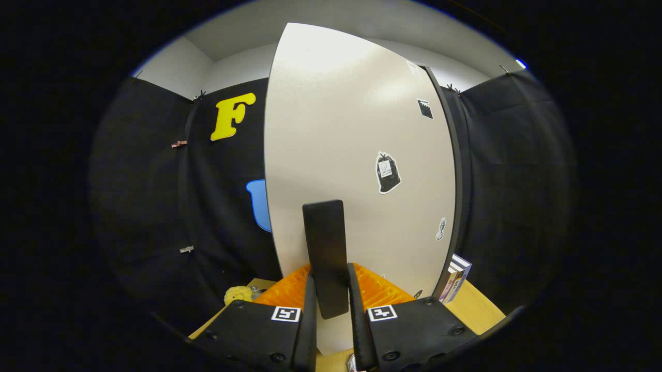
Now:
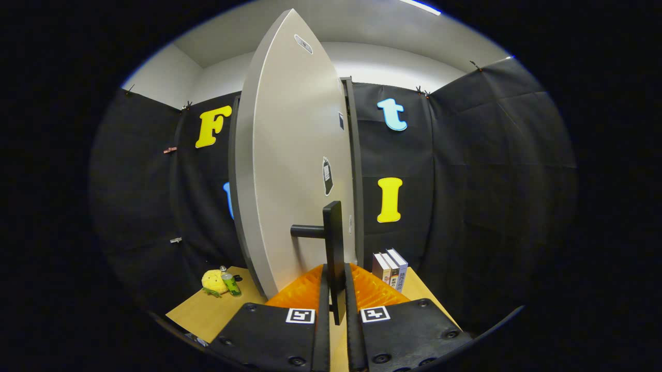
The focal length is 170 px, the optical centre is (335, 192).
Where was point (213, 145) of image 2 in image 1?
[233, 137]
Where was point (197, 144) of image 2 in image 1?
[213, 137]
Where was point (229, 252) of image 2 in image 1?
[254, 264]
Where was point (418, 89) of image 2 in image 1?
[449, 86]
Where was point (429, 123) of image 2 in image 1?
[464, 122]
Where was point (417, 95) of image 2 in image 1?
[449, 93]
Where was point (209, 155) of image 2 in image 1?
[228, 149]
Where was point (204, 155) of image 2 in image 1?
[221, 149]
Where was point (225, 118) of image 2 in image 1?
[248, 106]
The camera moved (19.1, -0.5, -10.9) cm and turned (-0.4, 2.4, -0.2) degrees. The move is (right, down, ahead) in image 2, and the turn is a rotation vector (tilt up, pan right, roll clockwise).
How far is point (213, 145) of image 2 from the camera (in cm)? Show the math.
In image 1: (233, 137)
Lens distortion: too large to triangulate
Depth by eye ≈ 81.3 cm
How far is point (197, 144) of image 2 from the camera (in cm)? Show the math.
In image 1: (213, 137)
Lens distortion: too large to triangulate
Depth by eye ≈ 79.4 cm
